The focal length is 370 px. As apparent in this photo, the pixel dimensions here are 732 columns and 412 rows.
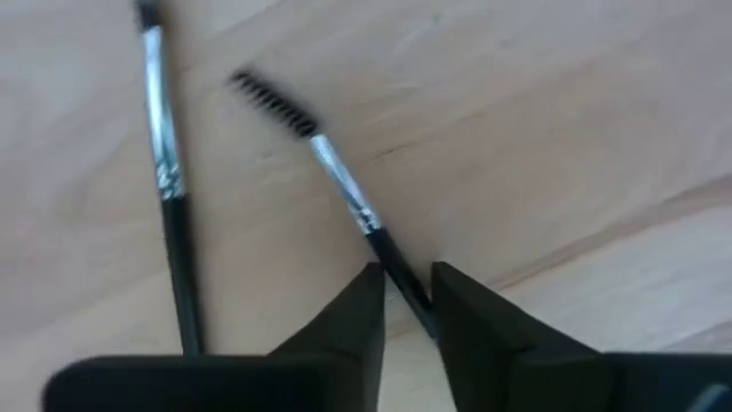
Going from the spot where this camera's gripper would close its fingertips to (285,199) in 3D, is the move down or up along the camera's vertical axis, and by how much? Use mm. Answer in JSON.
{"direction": "up", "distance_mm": 22}

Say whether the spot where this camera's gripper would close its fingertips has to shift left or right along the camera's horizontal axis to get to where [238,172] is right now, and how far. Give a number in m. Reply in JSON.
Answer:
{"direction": "left", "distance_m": 0.044}

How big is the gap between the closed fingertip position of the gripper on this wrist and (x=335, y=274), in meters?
0.021

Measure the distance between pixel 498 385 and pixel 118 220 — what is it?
98mm

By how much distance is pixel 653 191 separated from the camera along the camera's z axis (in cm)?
10.1

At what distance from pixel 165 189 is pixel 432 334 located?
8.3cm

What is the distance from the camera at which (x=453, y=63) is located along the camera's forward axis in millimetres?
91

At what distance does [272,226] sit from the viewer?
0.099 meters

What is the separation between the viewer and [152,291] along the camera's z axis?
10.0 centimetres

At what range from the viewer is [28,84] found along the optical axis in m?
0.088

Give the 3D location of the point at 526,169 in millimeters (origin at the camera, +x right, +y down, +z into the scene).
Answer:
(42, -10, 98)

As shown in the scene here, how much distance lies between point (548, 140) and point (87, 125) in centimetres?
11.7

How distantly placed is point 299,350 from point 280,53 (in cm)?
6.8

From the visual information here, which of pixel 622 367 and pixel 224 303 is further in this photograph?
pixel 224 303

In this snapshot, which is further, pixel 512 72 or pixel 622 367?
pixel 512 72

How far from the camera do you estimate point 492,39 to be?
0.090 meters

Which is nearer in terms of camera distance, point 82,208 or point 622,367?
point 622,367

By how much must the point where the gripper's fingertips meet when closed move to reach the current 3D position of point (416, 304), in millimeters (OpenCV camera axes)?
(3, 8, -6)

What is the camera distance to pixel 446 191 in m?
0.098

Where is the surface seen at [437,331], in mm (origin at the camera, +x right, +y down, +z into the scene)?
(18, 32, 97)

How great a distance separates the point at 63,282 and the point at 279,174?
0.067 metres

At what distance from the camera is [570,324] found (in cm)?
10.9

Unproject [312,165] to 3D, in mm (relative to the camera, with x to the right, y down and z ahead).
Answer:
(-14, -11, 95)

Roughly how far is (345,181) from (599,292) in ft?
0.264

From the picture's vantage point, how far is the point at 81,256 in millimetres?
99
